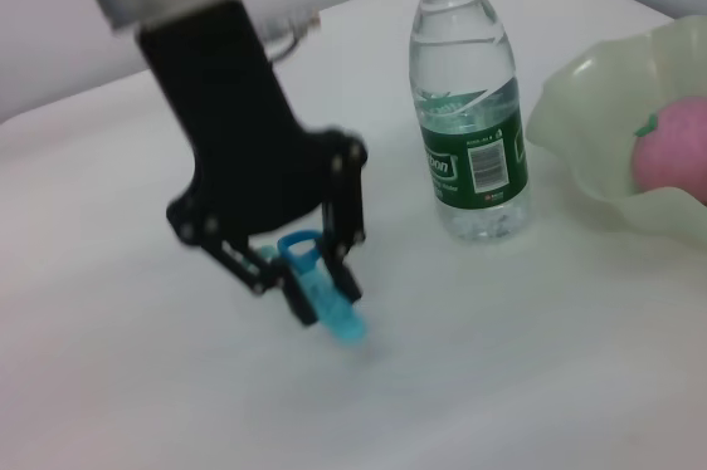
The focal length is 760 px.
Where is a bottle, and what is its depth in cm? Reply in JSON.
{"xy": [466, 92], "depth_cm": 41.0}
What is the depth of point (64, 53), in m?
0.77
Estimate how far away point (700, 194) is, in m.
0.43
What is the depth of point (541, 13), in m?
0.71
